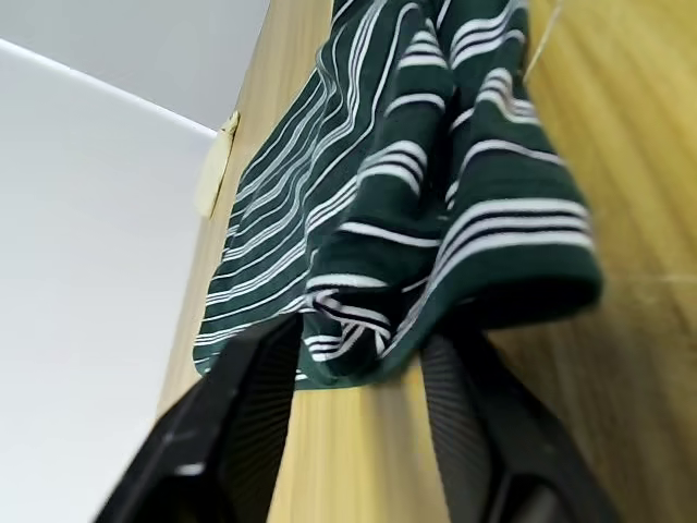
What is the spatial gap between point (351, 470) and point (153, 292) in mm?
650

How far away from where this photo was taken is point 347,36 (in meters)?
0.190

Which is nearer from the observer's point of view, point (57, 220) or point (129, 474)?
point (129, 474)

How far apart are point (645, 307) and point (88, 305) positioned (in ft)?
2.415

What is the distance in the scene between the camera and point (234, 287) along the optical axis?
11.74 inches

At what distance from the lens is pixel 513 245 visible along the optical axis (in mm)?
79

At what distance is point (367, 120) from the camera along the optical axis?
16.7 centimetres

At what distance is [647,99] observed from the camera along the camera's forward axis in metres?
0.080

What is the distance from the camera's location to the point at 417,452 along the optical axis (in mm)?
114

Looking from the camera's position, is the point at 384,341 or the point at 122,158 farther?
the point at 122,158

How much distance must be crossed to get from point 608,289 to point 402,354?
0.188ft

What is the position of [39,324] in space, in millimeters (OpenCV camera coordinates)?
(-508, 66, 530)

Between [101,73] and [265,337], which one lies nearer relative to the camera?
[265,337]

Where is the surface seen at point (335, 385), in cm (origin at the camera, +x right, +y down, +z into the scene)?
(-0.7, 4.3, 13.7)

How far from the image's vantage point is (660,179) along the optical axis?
0.248 feet

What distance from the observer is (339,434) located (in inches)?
5.80

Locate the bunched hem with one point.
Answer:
[359,326]
